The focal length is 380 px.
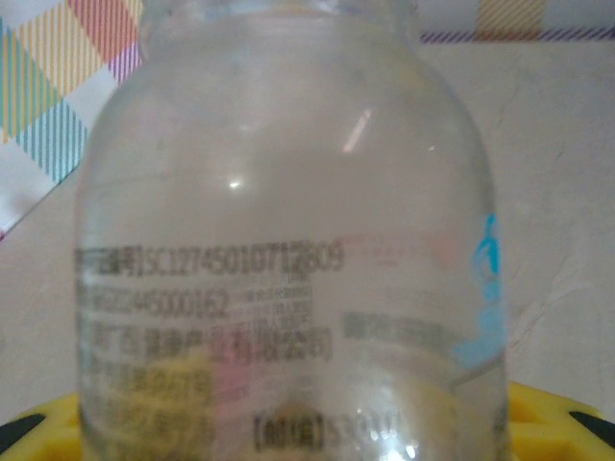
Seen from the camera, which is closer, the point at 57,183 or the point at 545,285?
the point at 545,285

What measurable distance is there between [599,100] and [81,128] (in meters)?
0.651

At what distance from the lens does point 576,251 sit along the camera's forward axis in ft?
0.980

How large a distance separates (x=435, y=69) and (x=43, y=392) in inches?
22.35

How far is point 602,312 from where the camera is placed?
0.870ft

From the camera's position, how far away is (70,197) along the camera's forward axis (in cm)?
48.8

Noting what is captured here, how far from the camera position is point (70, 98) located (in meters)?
0.514

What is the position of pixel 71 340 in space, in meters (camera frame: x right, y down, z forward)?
(-0.212, 0.100, 0.343)

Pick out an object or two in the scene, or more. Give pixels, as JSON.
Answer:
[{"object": "clear bottle", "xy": [289, 241]}]

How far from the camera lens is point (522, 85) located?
447mm

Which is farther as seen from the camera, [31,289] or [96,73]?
[96,73]

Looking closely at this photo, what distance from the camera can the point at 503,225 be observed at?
32.8 centimetres

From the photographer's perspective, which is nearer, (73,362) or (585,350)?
(585,350)

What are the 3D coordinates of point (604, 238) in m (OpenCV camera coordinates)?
(0.244, 0.006, 0.300)

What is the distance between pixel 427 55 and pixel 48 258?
55.5cm

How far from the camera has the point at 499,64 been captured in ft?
1.593

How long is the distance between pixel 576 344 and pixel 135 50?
2.209 ft

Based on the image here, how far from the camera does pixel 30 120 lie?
0.473 m
